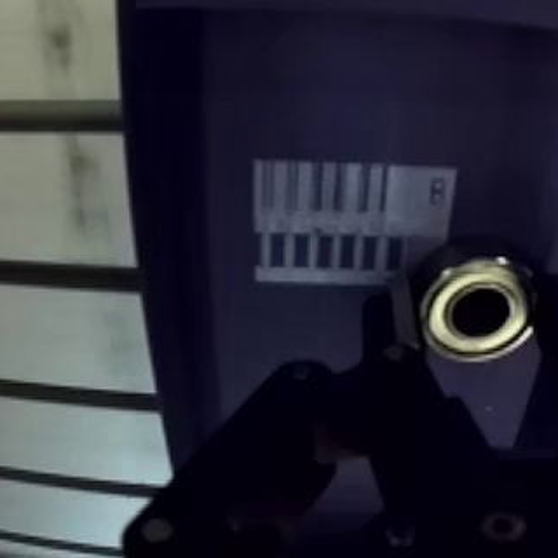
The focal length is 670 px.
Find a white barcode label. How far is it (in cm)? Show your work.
Location: (353, 217)
Endpoints: (255, 222), (449, 222)
Apparent size = 449 - 255 = 194 px
Physical size ≈ 5.0 cm
Depth = focal length * physical size / apparent size = 670 * 5.0 / 194 = 17.3 cm
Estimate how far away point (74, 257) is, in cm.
18.0
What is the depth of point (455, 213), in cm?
17.2
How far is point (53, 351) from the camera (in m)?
0.198
